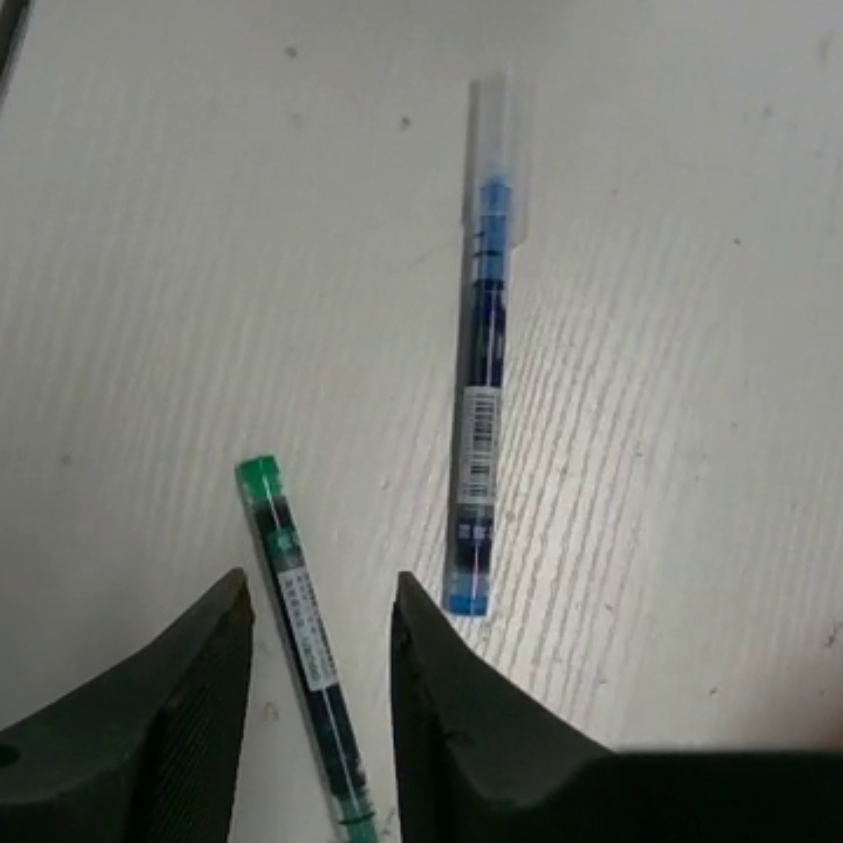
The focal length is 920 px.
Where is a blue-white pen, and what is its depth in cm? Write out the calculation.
Location: (485, 385)
Edge pixels: (467, 619), (497, 74)
Apparent span = √((497 - 467)² + (619 - 74)²) = 546 px
True span ≈ 14.4 cm
Distance from the camera = focal length · true span / apparent span = 920 · 14.4 / 546 = 24.3 cm
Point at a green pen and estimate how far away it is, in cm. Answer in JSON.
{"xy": [310, 628], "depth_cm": 22.8}
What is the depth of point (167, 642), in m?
0.114
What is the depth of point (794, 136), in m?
0.250
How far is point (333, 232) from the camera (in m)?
0.238
